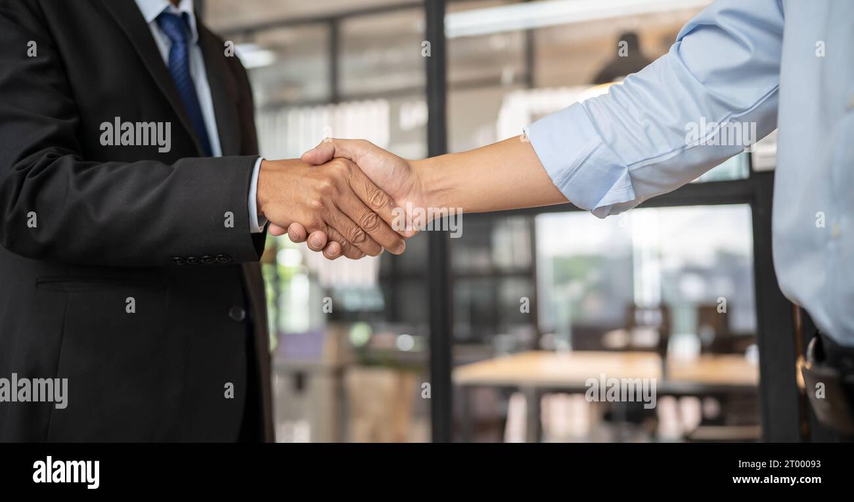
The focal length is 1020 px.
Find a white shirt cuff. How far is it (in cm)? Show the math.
Pixel: (253, 202)
Edges: (255, 233), (258, 157)
Apparent span = sqrt((258 - 255)^2 + (233 - 157)^2) = 76 px
Physical span: about 8.7 cm
Depth = focal length * physical span / apparent span = 1020 * 8.7 / 76 = 116.8 cm
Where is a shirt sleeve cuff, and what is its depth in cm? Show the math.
Pixel: (581, 162)
Edges: (543, 117), (623, 210)
Apparent span = sqrt((623 - 543)^2 + (210 - 117)^2) = 123 px
Physical span: about 13.7 cm
Depth = focal length * physical span / apparent span = 1020 * 13.7 / 123 = 113.6 cm
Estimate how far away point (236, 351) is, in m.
1.275
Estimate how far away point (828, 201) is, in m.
0.874
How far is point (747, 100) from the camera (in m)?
1.080
